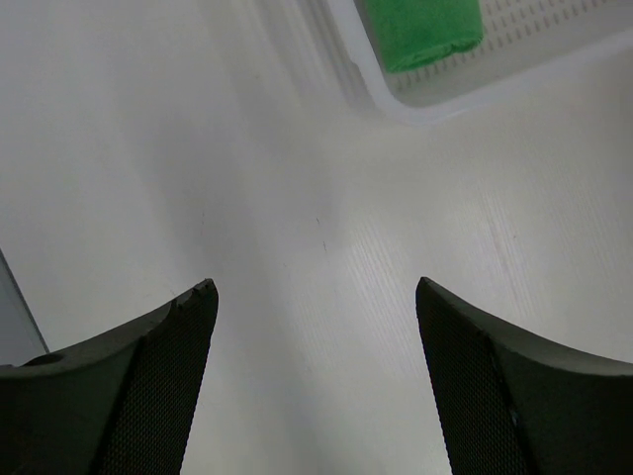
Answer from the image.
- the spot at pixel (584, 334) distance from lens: 399 mm
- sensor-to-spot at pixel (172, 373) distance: 102 mm
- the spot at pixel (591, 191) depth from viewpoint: 382 mm
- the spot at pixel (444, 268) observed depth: 392 mm
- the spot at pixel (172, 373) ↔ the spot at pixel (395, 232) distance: 312 mm
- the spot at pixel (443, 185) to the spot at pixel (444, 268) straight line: 85 mm
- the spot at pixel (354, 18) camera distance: 284 mm
